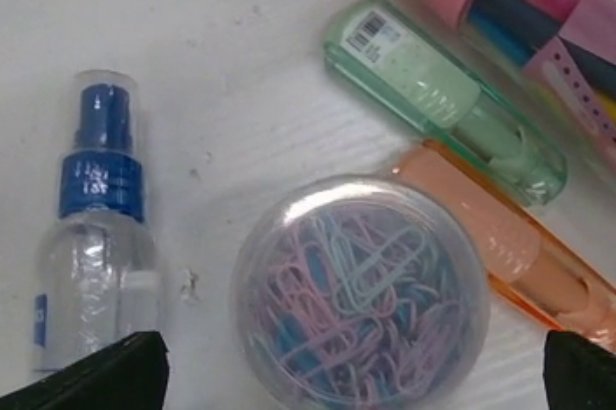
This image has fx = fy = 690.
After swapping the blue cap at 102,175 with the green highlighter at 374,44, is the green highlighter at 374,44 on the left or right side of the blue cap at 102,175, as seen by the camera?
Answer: Left.
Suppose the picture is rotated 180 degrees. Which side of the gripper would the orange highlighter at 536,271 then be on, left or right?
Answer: Left.
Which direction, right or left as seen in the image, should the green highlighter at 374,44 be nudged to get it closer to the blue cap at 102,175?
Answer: Left.
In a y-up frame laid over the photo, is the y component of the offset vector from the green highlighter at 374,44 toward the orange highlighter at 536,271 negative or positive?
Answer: Negative.
